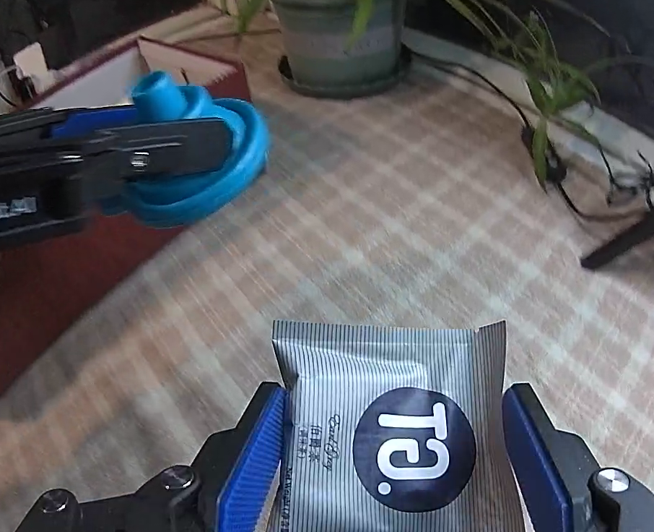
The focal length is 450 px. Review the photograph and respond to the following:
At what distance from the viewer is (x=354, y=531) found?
10.1cm

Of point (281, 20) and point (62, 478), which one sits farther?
point (281, 20)

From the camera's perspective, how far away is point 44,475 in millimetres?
214

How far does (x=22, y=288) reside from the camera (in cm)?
23.8

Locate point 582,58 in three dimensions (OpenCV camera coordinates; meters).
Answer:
(0.209, -0.179, 0.303)

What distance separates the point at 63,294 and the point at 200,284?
3.94 inches

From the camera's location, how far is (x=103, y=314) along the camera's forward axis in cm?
28.9

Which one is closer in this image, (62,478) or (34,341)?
(62,478)

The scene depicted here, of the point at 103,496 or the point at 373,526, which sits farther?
the point at 103,496

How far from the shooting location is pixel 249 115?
6.56 inches

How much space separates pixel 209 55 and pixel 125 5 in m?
0.43

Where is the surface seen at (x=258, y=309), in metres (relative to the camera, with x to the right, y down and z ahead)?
(-0.044, 0.027, 0.280)

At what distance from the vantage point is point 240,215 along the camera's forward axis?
1.104 feet

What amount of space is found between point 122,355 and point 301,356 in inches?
7.63

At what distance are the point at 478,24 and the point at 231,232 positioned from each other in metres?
0.25

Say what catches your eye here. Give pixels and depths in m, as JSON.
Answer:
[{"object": "grey foil sachet", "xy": [392, 443], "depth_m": 0.111}]

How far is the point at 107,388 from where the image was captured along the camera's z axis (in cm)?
25.2

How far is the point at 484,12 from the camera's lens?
33.6cm
